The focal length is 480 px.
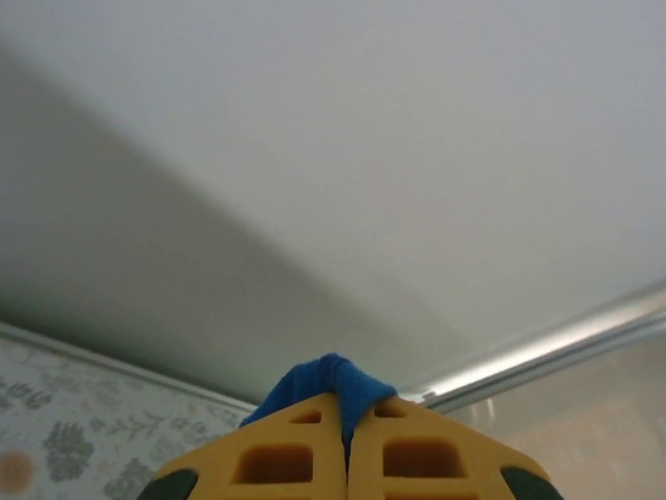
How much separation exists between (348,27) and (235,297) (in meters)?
0.359

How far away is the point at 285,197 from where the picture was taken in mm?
484

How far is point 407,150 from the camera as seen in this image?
47.1cm

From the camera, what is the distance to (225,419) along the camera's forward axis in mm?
753

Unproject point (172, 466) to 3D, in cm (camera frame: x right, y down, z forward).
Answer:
(-2.2, 2.9, 6.6)

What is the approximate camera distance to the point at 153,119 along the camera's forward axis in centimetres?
38.7

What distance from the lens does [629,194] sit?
60.1 centimetres

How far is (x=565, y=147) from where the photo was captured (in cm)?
51.2

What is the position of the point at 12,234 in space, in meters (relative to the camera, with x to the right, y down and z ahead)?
(-0.304, -0.015, 0.456)

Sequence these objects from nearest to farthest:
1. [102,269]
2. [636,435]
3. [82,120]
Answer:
[82,120] < [102,269] < [636,435]

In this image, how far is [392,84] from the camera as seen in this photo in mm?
409

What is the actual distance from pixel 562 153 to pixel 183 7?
407mm

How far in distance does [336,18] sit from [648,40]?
293 millimetres

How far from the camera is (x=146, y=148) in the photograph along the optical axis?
0.408 meters

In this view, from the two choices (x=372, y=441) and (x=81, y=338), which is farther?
(x=81, y=338)

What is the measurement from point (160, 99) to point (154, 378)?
0.435 meters

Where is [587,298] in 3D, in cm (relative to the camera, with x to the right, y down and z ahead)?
(43.1, 8.3, 81.0)

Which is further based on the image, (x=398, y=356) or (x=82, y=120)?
(x=398, y=356)

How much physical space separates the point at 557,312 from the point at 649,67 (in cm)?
47.9

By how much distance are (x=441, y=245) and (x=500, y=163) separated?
136 mm

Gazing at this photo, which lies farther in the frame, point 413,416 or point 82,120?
point 82,120

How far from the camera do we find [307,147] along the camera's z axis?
0.440 metres

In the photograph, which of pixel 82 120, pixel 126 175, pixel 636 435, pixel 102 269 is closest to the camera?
pixel 82 120
